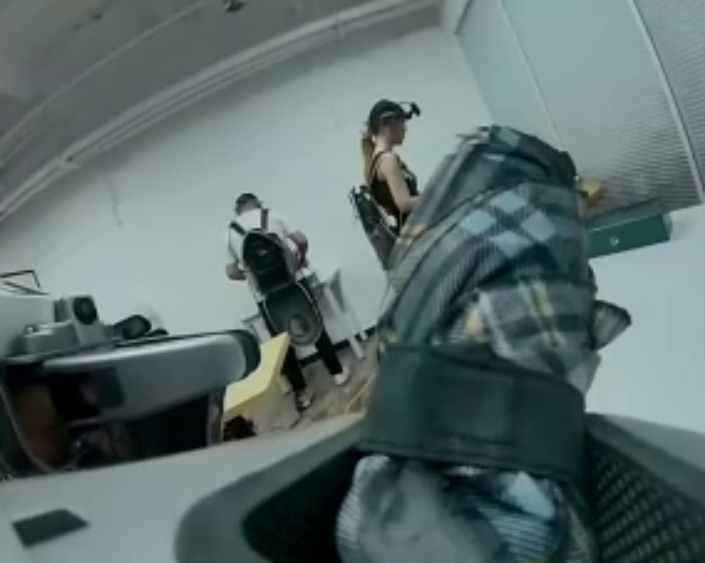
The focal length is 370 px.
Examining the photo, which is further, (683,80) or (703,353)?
(683,80)

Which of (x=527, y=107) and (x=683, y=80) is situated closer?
(x=683, y=80)

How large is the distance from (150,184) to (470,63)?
323.8 cm

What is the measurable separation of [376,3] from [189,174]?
7.490 ft

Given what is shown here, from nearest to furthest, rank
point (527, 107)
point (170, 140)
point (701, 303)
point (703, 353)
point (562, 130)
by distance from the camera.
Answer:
point (703, 353)
point (701, 303)
point (562, 130)
point (527, 107)
point (170, 140)

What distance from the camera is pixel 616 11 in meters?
1.003

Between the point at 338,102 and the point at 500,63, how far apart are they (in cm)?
155.8

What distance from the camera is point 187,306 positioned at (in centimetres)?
377.7

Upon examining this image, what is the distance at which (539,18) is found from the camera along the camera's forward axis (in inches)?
61.91

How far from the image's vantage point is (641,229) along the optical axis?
24.84 inches

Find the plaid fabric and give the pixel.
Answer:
(477,301)

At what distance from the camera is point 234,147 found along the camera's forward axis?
11.455 ft

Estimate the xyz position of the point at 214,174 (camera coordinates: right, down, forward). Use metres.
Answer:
(-1.318, -0.947, 3.552)

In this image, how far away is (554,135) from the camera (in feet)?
6.651

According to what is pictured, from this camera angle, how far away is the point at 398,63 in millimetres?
3192

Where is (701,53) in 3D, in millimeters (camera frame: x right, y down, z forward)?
(1095, -752, 721)

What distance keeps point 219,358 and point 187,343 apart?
0.66 inches

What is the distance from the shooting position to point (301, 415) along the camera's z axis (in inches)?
108.56
